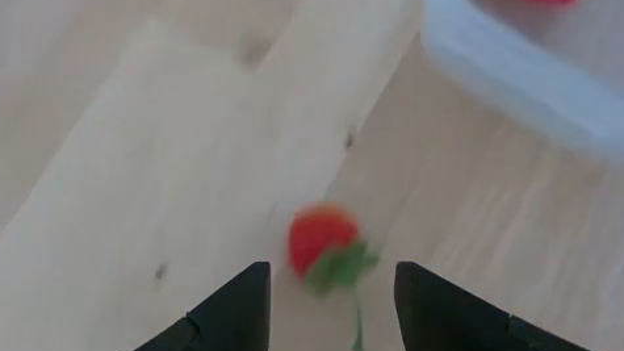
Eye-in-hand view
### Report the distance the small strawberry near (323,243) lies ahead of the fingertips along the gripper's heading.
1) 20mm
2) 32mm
2)

